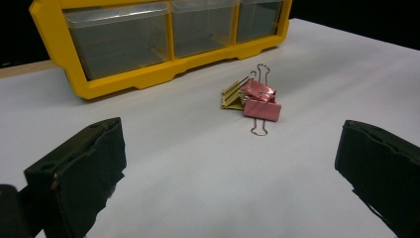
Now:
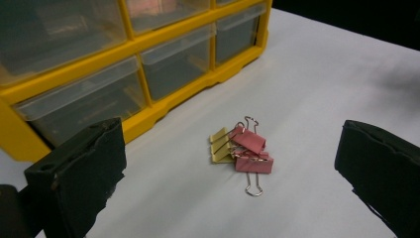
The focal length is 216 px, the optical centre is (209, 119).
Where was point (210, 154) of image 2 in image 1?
[221, 102]
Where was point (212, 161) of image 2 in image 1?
[222, 106]
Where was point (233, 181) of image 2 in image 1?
[240, 123]
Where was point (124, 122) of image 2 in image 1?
[146, 67]
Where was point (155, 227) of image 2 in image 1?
[160, 143]
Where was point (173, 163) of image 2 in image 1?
[186, 104]
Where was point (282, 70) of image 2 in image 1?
[299, 58]
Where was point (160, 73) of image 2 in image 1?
[186, 30]
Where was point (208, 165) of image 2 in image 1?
[218, 109]
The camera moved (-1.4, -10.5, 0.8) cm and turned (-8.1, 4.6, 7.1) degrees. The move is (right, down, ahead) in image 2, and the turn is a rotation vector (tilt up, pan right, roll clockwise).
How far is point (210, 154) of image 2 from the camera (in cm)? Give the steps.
In image 1: (221, 102)
Lens distortion: small
With the camera's turn undone = (221, 102) rotated by (8.1, -4.6, -7.1) degrees = (200, 70)
Disparity in y = 70 - 154 = -84 px
Pixels from centre = 70 - 119 = -49 px
Depth = (focal length * move down - pixels from centre * move ahead) / disparity = (216 * (-10.5) - (-49) * 0.8) / (-84) = (-2268 - (-39.2)) / (-84) = -2228.8 / (-84) = 26.5 cm
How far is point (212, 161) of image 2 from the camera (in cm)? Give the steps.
In image 1: (222, 106)
Lens distortion: small
With the camera's turn undone = (222, 106) rotated by (8.1, -4.6, -7.1) degrees = (201, 75)
Disparity in y = 75 - 161 = -86 px
Pixels from centre = 75 - 119 = -44 px
Depth = (focal length * move down - pixels from centre * move ahead) / disparity = (216 * (-10.5) - (-44) * 0.8) / (-86) = (-2268 - (-35.2)) / (-86) = -2232.8 / (-86) = 26.0 cm
